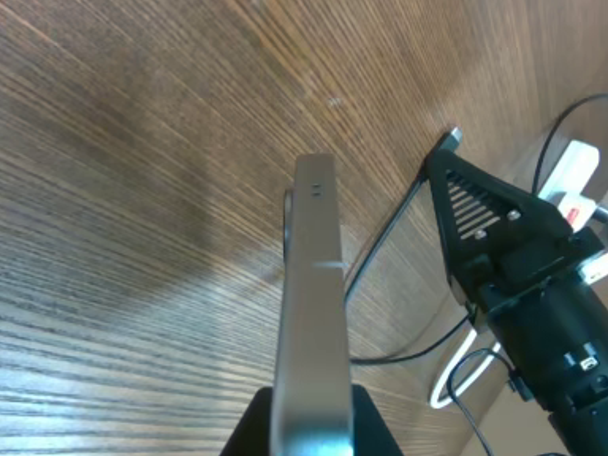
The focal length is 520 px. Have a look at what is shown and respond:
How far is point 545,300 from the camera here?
0.801ft

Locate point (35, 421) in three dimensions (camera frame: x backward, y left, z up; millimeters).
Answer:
(-197, 103, -75)

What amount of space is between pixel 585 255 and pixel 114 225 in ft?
0.671

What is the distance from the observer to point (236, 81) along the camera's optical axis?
0.634 feet

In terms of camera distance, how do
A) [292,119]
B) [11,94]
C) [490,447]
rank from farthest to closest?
[490,447], [292,119], [11,94]

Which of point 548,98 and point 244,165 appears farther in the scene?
point 548,98

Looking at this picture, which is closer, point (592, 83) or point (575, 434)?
point (575, 434)

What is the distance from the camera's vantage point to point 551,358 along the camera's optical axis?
0.790 ft

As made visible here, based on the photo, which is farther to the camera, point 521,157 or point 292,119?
point 521,157

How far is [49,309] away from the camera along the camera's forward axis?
18.0 centimetres

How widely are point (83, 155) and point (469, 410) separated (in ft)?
2.357

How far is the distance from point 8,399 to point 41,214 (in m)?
0.073

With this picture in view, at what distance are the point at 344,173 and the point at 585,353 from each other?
0.143m

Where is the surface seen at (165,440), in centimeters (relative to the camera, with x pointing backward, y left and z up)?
(-25.9, 7.0, -10.8)

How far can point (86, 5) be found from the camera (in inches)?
5.72

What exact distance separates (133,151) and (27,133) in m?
0.034

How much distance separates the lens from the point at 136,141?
17.5 cm

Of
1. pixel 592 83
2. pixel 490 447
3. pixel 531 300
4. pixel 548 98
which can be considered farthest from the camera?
pixel 490 447

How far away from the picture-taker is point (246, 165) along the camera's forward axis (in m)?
0.215

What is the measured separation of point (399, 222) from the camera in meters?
0.334

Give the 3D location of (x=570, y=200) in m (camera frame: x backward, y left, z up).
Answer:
(-0.486, -0.255, 0.027)

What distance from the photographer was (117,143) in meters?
0.170

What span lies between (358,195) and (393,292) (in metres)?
0.115
